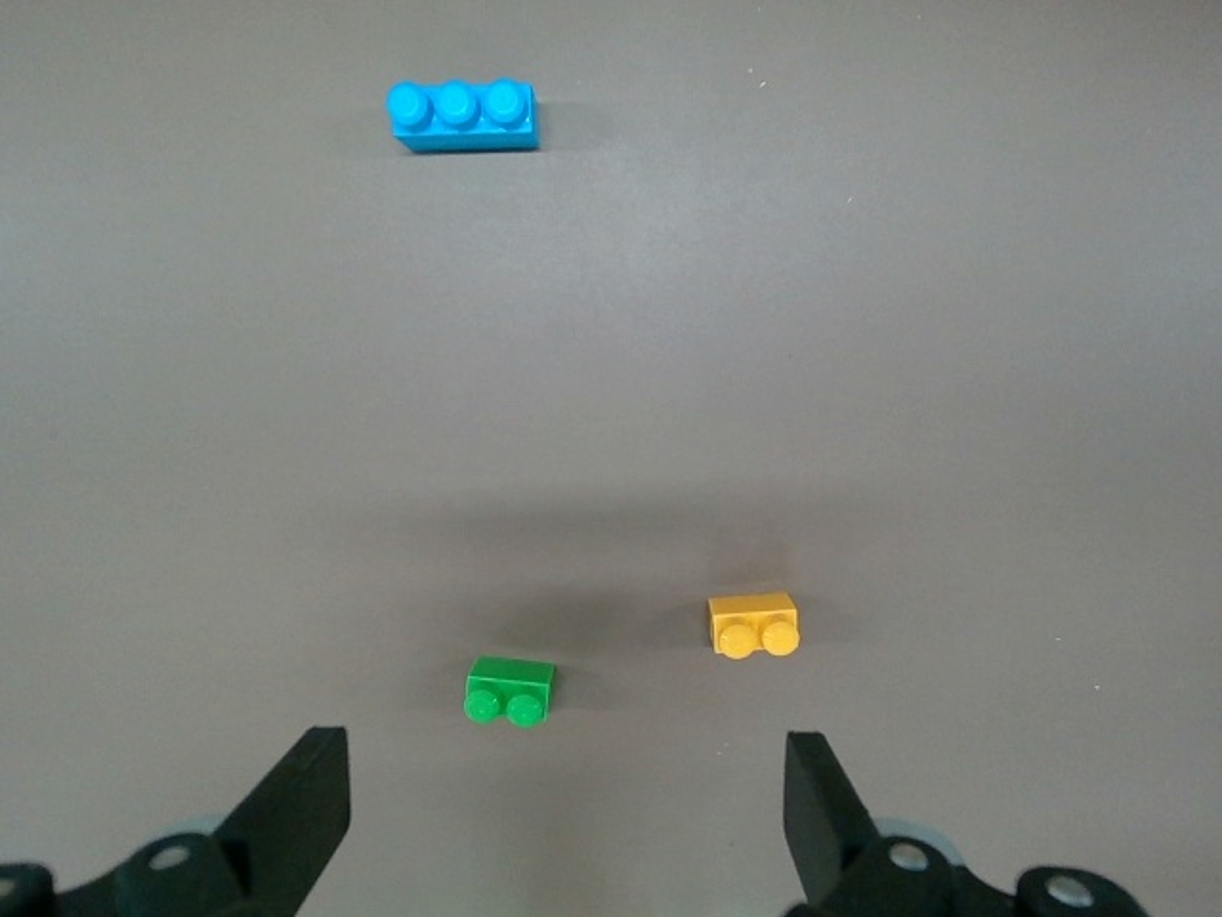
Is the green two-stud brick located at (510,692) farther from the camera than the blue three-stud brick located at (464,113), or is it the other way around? the green two-stud brick
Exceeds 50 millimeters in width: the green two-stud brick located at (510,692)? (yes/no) yes
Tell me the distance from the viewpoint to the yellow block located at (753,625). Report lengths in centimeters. ~54.4 centimeters
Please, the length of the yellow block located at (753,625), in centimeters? ~6.5 centimeters
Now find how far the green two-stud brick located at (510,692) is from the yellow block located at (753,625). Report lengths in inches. ~7.4 inches
